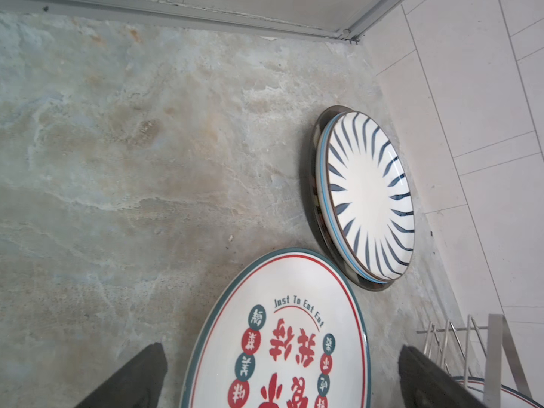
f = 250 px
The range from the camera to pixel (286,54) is 0.31 m.
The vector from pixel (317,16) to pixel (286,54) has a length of 0.12 m.
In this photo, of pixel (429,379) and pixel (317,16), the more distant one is pixel (317,16).
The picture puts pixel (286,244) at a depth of 0.24 m.
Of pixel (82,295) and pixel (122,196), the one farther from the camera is pixel (122,196).
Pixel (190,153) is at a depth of 0.20 m.
